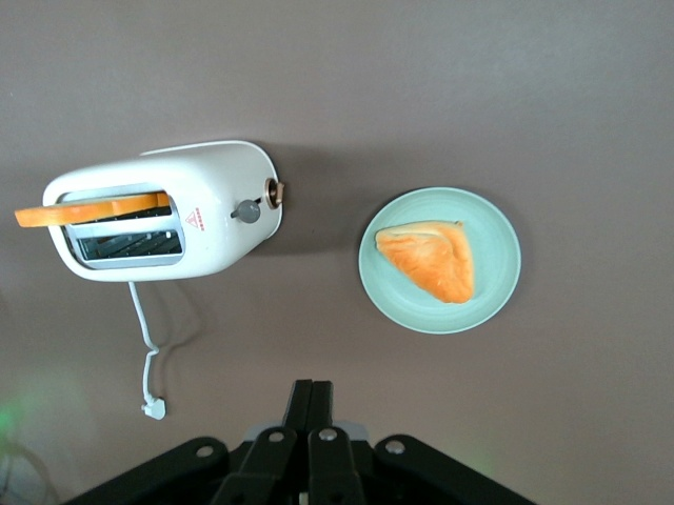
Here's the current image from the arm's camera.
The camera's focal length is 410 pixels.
the toaster at pixel x=218, y=205 camera distance (cm) = 40
camera range to the plate at pixel x=403, y=302 (cm) = 55
width of the plate at pixel x=403, y=302 (cm) = 20
real distance the plate at pixel x=403, y=302 to the toaster at pixel x=218, y=205 (cm) = 28
